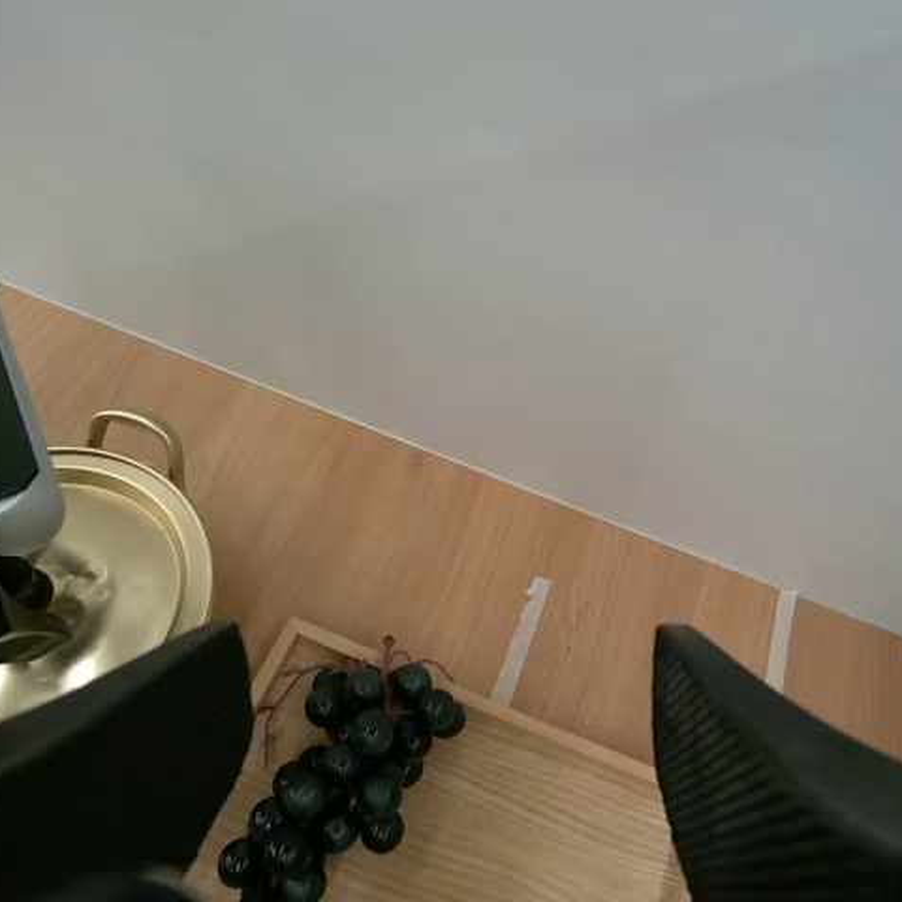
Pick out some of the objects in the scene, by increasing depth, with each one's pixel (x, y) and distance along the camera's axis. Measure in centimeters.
- dark grape bunch: [348, 788]; 35.3 cm
- wooden tray: [517, 807]; 40.1 cm

